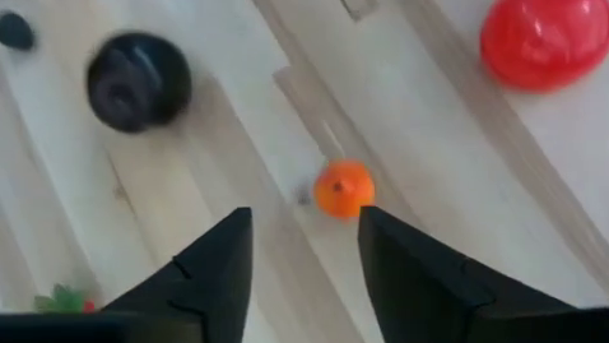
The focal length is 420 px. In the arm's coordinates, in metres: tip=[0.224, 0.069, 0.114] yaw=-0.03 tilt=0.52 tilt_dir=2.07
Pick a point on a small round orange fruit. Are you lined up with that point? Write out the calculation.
Small round orange fruit: pixel (344, 185)
Where the gripper would land: (353, 211)
Error right in the picture ≈ -0.004 m
Error up in the picture ≈ 0.014 m
Picture right, in the arm's axes = (cos(yaw), sin(yaw)) = (cos(-0.03), sin(-0.03)) = (1.000, -0.030)
Picture up, in the arm's axes = (-sin(yaw), cos(yaw)) = (0.030, 1.000)
Move = error right × picture right + error up × picture up = -0.004 × (1.000, -0.030) + 0.014 × (0.030, 1.000) = (-0.004, 0.014) m
New position = tip + move = (0.224, 0.069) + (-0.004, 0.014) = (0.220, 0.083) m
Distance to move = √((-0.004)² + 0.014²) = 0.015 m
Lined up (within 0.02 m)? 0.015 < 0.02, so yes
